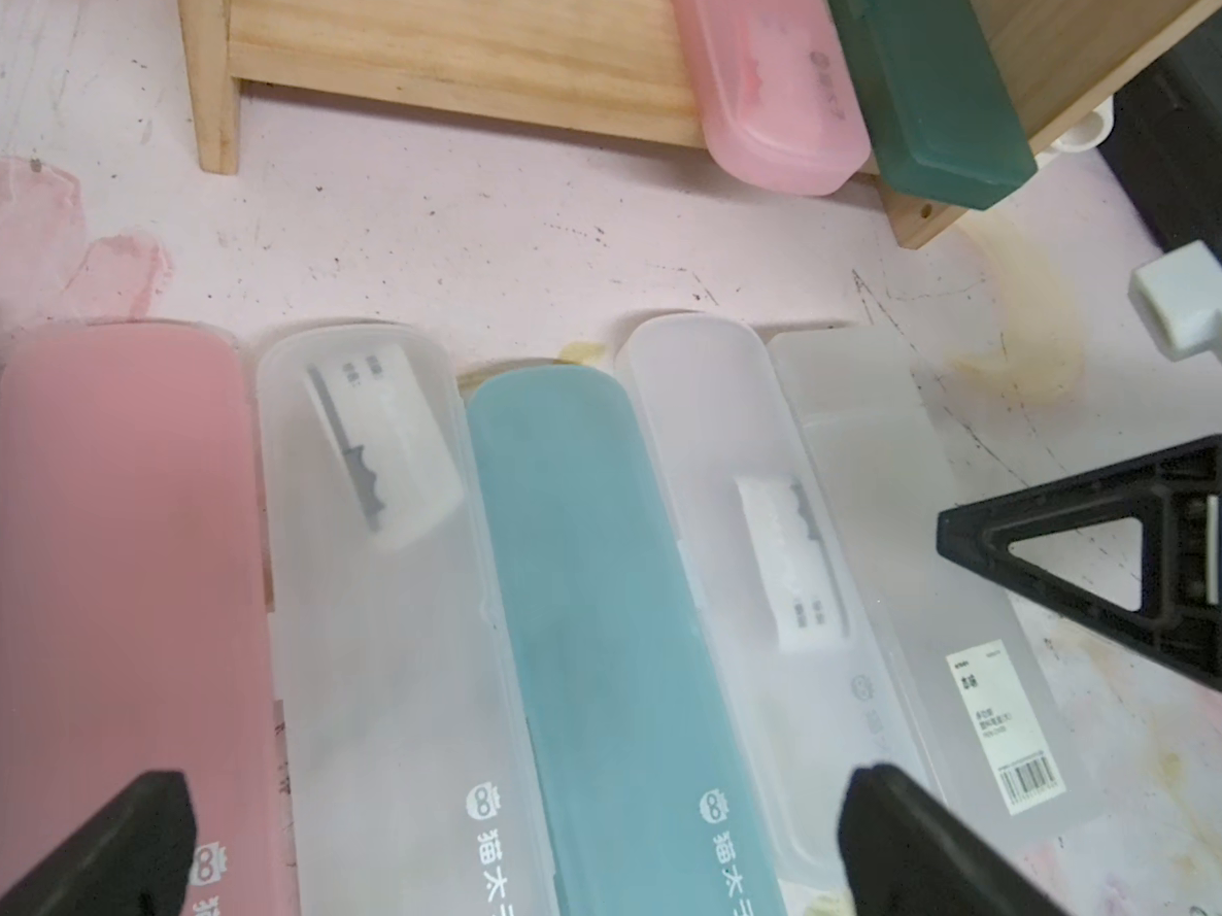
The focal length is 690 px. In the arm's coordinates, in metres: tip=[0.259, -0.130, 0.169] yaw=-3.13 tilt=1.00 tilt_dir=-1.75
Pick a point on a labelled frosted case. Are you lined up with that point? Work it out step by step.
Labelled frosted case: pixel (423, 850)
Spot straight below the gripper: (390, 814)
Offset right in the image ≈ 0.011 m
Offset up in the image ≈ -0.009 m
Image right, in the arm's axes = (cos(yaw), sin(yaw)) = (cos(-3.13), sin(-3.13)) = (-1.000, -0.012)
Image up, in the arm's axes = (-sin(yaw), cos(yaw)) = (0.012, -1.000)
Move = offset right · image right + offset up · image up = 0.011 · (-1.000, -0.012) + (-0.009) · (0.012, -1.000) = (-0.011, 0.009) m
Target = tip + move = (0.259, -0.130) + (-0.011, 0.009) = (0.248, -0.121) m
Distance to move = √((-0.011)² + 0.009²) = 0.014 m
Lined up (within 0.02 m)? 0.014 < 0.02, so yes
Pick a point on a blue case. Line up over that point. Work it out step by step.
Blue case: pixel (671, 906)
Spot straight below the gripper: (390, 814)
Offset right in the image ≈ 0.093 m
Offset up in the image ≈ -0.024 m
Image right, in the arm's axes = (cos(yaw), sin(yaw)) = (cos(-3.13), sin(-3.13)) = (-1.000, -0.012)
Image up, in the arm's axes = (-sin(yaw), cos(yaw)) = (0.012, -1.000)
Move = offset right · image right + offset up · image up = 0.093 · (-1.000, -0.012) + (-0.024) · (0.012, -1.000) = (-0.093, 0.023) m
Target = tip + move = (0.259, -0.130) + (-0.093, 0.023) = (0.166, -0.107) m
Distance to move = √((-0.093)² + 0.023²) = 0.096 m
Lined up before moving (within 0.02 m)? 0.096 ≥ 0.02, so no
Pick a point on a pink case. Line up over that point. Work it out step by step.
Pink case: pixel (760, 42)
Spot straight below the gripper: (390, 814)
Offset right in the image ≈ 0.127 m
Offset up in the image ≈ 0.282 m
Image right, in the arm's axes = (cos(yaw), sin(yaw)) = (cos(-3.13), sin(-3.13)) = (-1.000, -0.012)
Image up, in the arm's axes = (-sin(yaw), cos(yaw)) = (0.012, -1.000)
Move = offset right · image right + offset up · image up = 0.127 · (-1.000, -0.012) + 0.282 · (0.012, -1.000) = (-0.124, -0.284) m
Target = tip + move = (0.259, -0.130) + (-0.124, -0.284) = (0.135, -0.414) m
Distance to move = √((-0.124)² + (-0.284)²) = 0.310 m
Lined up before moving (within 0.02 m)? 0.310 ≥ 0.02, so no
